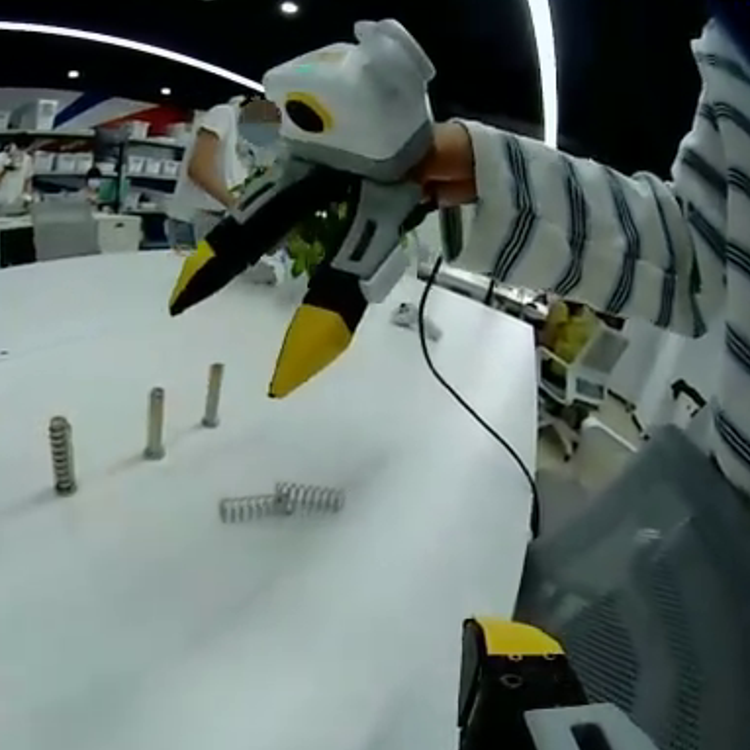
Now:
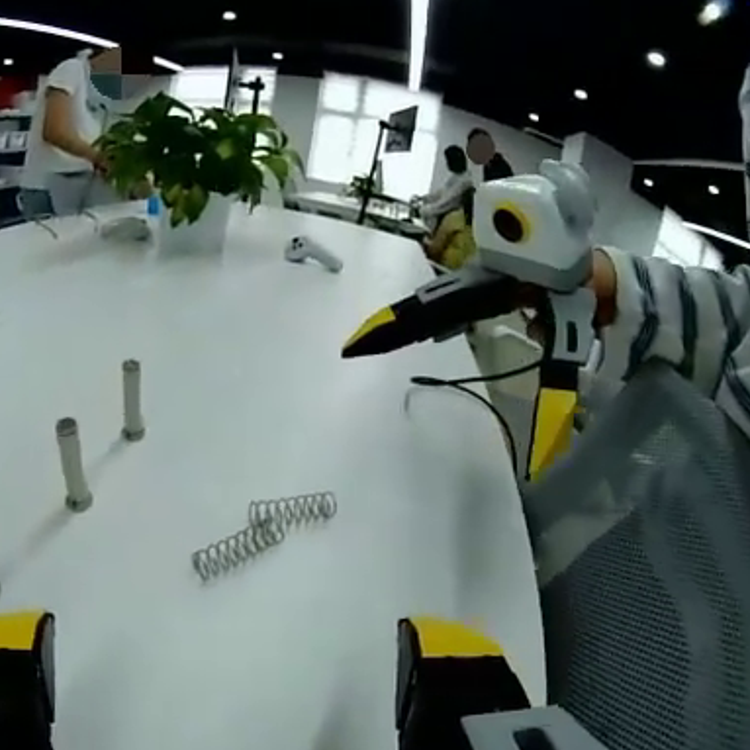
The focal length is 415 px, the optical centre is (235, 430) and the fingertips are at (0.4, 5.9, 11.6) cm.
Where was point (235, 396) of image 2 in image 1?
[300, 415]
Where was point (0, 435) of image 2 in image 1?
[108, 400]
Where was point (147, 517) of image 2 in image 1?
[200, 475]
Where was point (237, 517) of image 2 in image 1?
[266, 491]
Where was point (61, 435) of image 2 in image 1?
[152, 398]
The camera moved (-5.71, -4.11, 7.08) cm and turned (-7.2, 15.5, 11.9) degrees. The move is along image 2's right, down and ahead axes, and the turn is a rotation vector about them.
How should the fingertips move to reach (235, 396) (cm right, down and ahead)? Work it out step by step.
In image 1: (300, 415)
Lens distortion: small
Corrected for the turn = (300, 415) rotated by (7.2, -15.5, -11.9) degrees = (178, 361)
Disparity in x = 178 - 235 = -57 px
Pixels from centre = 178 - 235 = -57 px
Depth = (focal length * move right - pixels from centre * move ahead) / disparity = (415 * (-5.71) - (-57) * 7.08) / (-57) = (-2369.65 - (-403.56)) / (-57) = -1966.09 / (-57) = 34.5 cm
Right of the camera = (x - centre x) * depth / focal length = (235 - 235) * 34.5 / 415 = 0.0 cm
Down from the camera = (y - centre y) * depth / focal length = (396 - 430) * 34.5 / 415 = -2.8 cm
From the fingertips = (right, down, depth) - fingertips = (0.0, -2.8, 34.5) - (0.4, 5.9, 11.6) = (-0.4, -8.7, 22.9) cm
If I closed now, would that point be between the fingertips? no
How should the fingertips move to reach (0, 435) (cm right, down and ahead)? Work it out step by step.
In image 1: (108, 400)
Lens distortion: significant, but it mostly cancels in the depth
Corrected for the turn = (108, 400) rotated by (7.2, -15.5, -11.9) degrees = (-42, 383)
Disparity in y = 383 - 435 = -52 px
Pixels from centre = 383 - 430 = -47 px
Depth = (focal length * move down - pixels from centre * move ahead) / disparity = (415 * (-4.11) - (-47) * 7.08) / (-52) = (-1705.65 - (-332.76)) / (-52) = -1372.89 / (-52) = 26.4 cm
Right of the camera ≈ -16.8 cm
Down from the camera ≈ 0.4 cm
From the fingertips = (right, down, depth) - fingertips = (-16.8, 0.4, 26.4) - (0.4, 5.9, 11.6) = (-17.2, -5.5, 14.8) cm
If I closed now, would that point be between the fingertips? no
